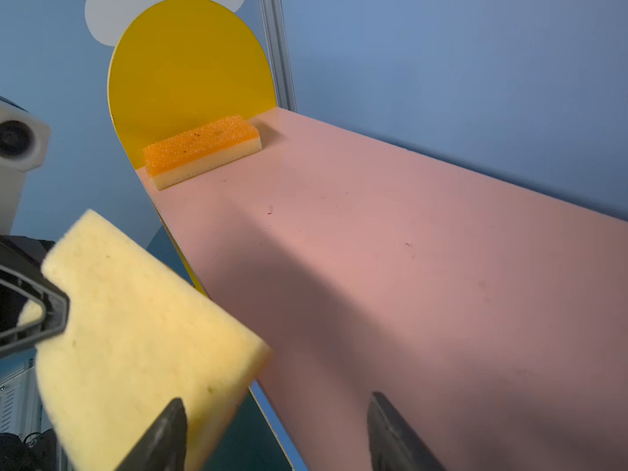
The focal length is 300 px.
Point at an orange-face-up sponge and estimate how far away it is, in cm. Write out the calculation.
Position in the image: (202, 149)
Edges: (146, 171), (255, 127)
Size in the image = sqrt((255 - 146)**2 + (171 - 127)**2) = 118 px
Actual size ~ 11.6 cm
Depth = focal length * actual size / size in the image = 300 * 11.6 / 118 = 29.5 cm
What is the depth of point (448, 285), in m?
0.153
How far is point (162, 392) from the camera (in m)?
0.103
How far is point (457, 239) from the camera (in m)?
0.173
